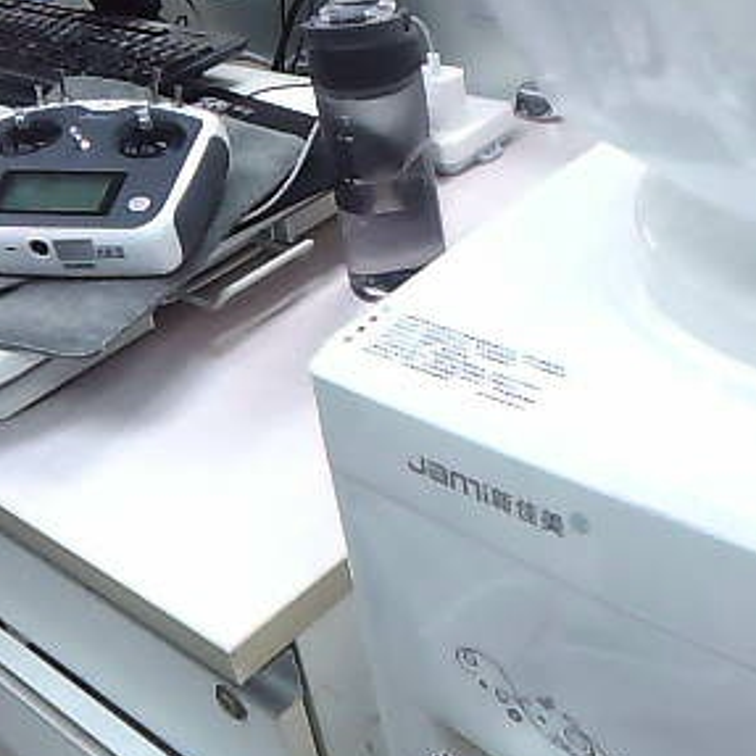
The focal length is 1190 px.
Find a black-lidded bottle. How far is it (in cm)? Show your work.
Location: (378, 138)
Edges: (330, 143), (431, 124)
Span in pixels = √((431 - 330)² + (143 - 124)²) = 103 px
True span ≈ 6.6 cm
Distance from the camera = focal length × true span / span in pixels = 1190 × 6.6 / 103 = 76.3 cm
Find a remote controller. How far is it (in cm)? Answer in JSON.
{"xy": [75, 185], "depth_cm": 76.4}
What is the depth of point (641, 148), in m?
0.32
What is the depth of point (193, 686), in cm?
67.2
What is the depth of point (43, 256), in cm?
74.7
